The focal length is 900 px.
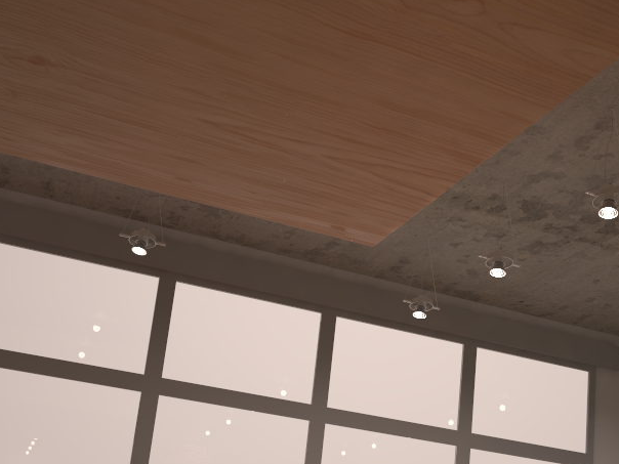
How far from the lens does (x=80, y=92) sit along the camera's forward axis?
2.56 metres

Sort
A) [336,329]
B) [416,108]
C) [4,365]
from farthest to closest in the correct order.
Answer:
[336,329] > [4,365] > [416,108]

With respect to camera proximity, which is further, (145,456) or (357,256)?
(357,256)

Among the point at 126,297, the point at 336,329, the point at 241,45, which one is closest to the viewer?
the point at 241,45

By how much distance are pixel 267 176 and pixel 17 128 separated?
0.75m

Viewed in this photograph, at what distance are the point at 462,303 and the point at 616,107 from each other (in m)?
2.54

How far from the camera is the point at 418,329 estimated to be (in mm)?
5857

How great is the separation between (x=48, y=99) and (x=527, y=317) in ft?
14.2

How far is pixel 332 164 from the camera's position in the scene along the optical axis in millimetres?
2765

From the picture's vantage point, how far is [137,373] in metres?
5.14

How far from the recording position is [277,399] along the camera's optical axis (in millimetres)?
5365

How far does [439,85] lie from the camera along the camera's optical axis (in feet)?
7.56

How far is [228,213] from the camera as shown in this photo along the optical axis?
5.20 meters

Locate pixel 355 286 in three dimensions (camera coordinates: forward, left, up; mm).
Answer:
(5759, -290, -344)

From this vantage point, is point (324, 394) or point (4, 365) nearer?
point (4, 365)

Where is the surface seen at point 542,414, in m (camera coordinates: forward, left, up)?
(5.98, -1.59, -1.23)

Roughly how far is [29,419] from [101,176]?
2.32m

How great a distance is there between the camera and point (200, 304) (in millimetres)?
5409

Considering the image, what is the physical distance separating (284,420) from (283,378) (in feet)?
0.84

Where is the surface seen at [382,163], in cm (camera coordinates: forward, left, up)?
(272, -22, 20)

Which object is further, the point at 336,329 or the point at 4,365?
the point at 336,329

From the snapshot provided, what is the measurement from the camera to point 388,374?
5684 mm

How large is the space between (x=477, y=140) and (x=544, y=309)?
12.5 feet
